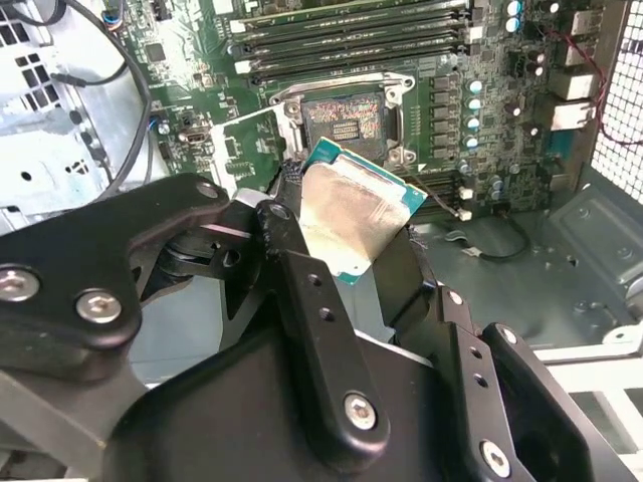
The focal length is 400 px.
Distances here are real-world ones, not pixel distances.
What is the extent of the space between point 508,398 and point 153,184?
0.103 m

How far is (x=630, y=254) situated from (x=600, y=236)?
2.5 cm

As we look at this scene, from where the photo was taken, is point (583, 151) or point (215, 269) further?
point (583, 151)

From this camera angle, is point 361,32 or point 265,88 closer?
point 361,32

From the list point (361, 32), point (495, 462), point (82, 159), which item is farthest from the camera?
point (361, 32)

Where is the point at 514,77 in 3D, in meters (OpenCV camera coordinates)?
(0.133, -0.110, 0.269)

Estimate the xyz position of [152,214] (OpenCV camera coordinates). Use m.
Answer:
(-0.036, -0.005, 0.085)

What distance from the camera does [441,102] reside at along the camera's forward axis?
0.915 ft

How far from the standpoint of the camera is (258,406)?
6.2cm

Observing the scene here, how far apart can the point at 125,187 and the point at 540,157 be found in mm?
341

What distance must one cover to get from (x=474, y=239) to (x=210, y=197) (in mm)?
265

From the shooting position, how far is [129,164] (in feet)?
0.849

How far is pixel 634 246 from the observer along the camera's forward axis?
220mm

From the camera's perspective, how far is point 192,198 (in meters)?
0.098

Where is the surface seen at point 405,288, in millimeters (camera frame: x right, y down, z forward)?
(28, 16, 131)

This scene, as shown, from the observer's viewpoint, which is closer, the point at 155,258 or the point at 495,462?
the point at 495,462

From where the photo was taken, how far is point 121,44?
26.0 centimetres

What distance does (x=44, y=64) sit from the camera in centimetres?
27.8

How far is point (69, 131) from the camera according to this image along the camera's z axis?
8.77 inches

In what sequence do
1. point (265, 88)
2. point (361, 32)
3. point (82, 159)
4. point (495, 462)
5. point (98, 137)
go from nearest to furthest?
point (495, 462) → point (82, 159) → point (361, 32) → point (265, 88) → point (98, 137)

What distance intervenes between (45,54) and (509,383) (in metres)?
0.344

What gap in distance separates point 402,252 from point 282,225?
0.053m

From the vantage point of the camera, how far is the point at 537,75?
0.863 ft
